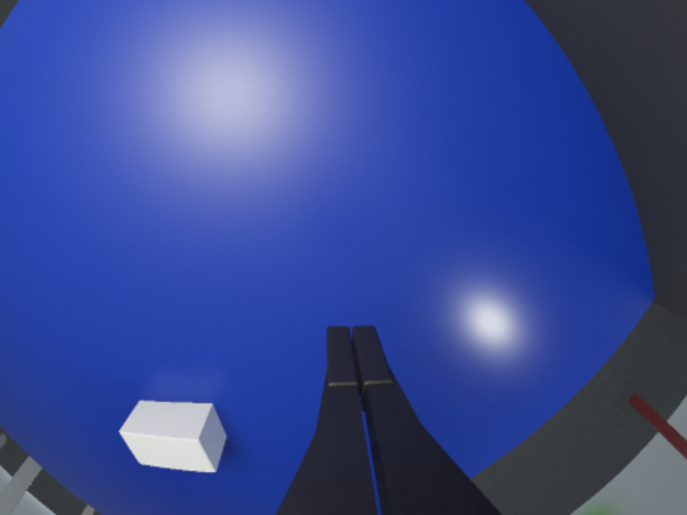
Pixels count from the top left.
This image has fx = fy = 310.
### Tell me how far it is between the block at (175, 435) and point (448, 193).
About 11.7 inches

### farther from camera: point (100, 497) or the block at (175, 435)?
Point (100, 497)

### Along the viewing direction, how far away is point (448, 193)?
About 8.8 inches

### Find the depth of point (261, 372).
About 9.8 inches

